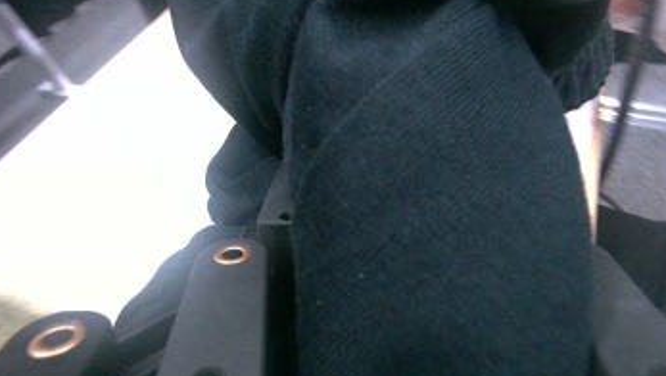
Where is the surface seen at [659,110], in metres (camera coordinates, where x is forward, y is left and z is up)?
(1.230, -1.005, 0.240)

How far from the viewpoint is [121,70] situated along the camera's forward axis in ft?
1.714

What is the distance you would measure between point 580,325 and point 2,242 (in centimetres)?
45.7

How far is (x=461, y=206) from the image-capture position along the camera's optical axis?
0.205 ft

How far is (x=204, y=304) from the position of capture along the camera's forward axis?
0.068 metres

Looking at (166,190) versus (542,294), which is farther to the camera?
(166,190)

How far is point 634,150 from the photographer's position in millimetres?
1181

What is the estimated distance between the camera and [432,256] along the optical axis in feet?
0.200

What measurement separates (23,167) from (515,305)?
0.507m

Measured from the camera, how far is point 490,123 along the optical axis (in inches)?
2.59

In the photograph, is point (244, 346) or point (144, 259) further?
point (144, 259)

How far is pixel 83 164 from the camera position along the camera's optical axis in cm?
42.3

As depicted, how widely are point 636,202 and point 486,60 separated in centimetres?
128.8

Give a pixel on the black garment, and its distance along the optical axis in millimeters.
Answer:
(438,223), 62 millimeters

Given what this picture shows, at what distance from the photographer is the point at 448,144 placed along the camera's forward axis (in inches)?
2.55

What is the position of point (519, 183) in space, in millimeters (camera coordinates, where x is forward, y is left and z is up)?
(64, -29, 1)

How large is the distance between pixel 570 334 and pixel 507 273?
1.3 cm
